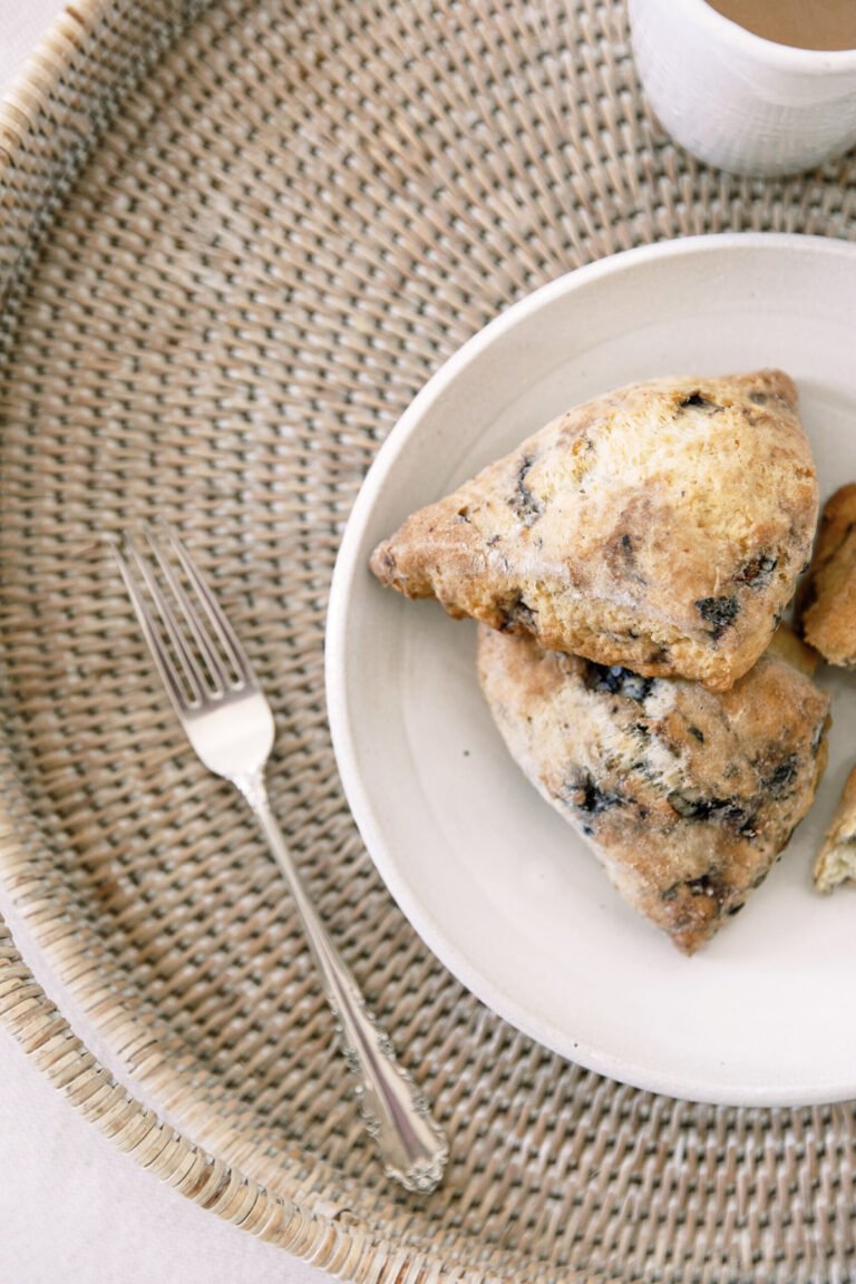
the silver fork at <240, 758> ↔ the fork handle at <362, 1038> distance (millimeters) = 78
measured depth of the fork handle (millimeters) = 454
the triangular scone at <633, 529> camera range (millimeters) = 382
